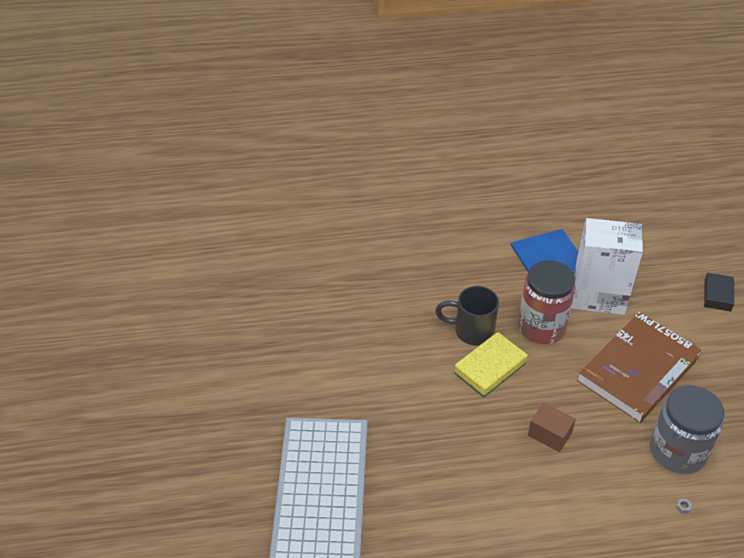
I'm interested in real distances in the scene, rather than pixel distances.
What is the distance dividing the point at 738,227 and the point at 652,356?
1.335 feet

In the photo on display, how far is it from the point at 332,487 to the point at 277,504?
8.6 centimetres

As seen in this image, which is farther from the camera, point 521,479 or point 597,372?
point 597,372

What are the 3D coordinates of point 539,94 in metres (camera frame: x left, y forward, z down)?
(-0.371, 2.181, -0.408)

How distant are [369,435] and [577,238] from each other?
59.5cm

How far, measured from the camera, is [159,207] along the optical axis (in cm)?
193.5

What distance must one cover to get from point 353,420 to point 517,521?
11.79 inches

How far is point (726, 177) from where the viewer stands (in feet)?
6.541

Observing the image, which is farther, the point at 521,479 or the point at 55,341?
the point at 55,341

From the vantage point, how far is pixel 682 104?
2.156 metres

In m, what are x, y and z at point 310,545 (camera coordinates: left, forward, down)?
(0.089, 1.426, 0.384)

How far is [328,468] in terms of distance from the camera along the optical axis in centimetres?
151.3

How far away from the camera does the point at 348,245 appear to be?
6.113ft

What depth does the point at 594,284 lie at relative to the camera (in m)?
1.702

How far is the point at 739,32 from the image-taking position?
2343mm

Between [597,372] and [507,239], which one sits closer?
[597,372]

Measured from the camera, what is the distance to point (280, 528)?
1448 mm
